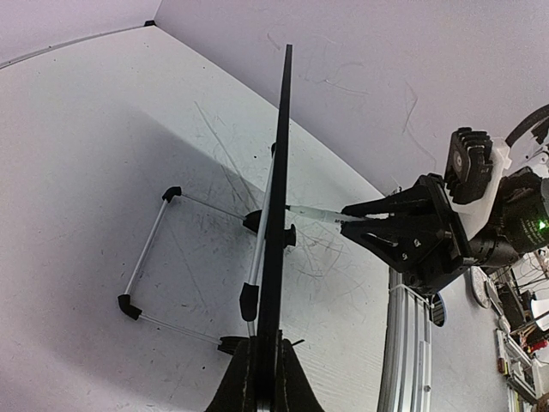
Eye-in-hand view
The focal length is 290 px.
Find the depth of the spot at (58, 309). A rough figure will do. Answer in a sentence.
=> Its depth is about 19 cm.
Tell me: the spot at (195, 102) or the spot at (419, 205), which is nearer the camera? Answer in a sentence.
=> The spot at (419, 205) is closer.
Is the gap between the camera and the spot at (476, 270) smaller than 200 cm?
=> Yes
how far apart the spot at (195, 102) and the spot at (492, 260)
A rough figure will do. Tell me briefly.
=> 49 cm or so.
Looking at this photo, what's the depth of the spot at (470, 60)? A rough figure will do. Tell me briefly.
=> 46 cm or so.
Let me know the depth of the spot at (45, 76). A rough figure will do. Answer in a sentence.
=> Its depth is about 32 cm.
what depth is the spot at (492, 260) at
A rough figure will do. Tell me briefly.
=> Roughly 23 cm.
